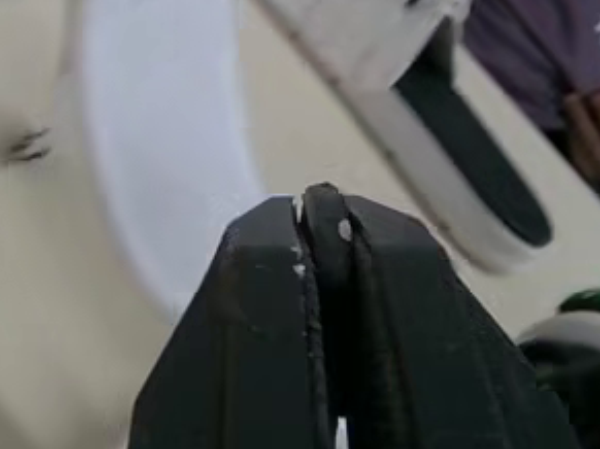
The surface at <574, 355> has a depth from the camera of 265 mm.
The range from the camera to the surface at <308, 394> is 65 mm.
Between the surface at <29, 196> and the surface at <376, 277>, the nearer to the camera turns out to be the surface at <376, 277>.
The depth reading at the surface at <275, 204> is 93 mm.
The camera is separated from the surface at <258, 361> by 67 mm.
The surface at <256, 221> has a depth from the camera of 87 mm.
